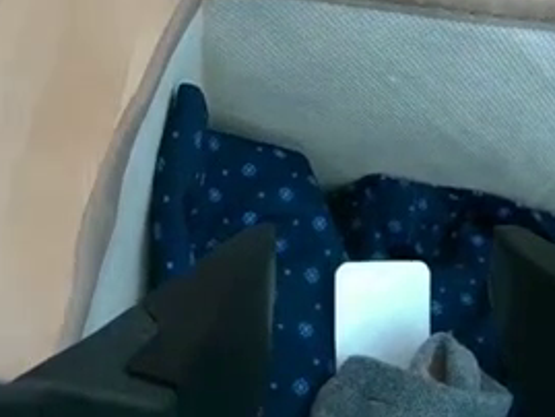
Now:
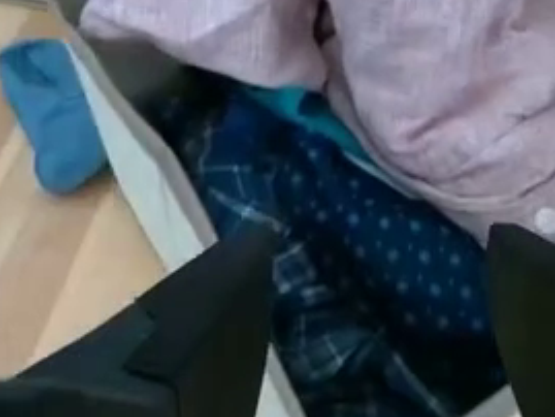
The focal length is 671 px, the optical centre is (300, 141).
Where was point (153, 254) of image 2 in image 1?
out of view
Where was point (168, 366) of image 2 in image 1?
on the gripper
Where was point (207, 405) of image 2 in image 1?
on the gripper
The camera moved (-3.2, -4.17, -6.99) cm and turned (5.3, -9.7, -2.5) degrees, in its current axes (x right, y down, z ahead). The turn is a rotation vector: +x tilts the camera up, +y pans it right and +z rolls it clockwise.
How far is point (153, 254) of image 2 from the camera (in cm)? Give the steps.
Same point in image 1: out of view, so can't triangulate
Depth by eye ≈ 47.2 cm
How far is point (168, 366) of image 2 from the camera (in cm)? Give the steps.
Same point in image 1: it moves with the camera, so can't triangulate
Depth by eye ≈ 6.2 cm
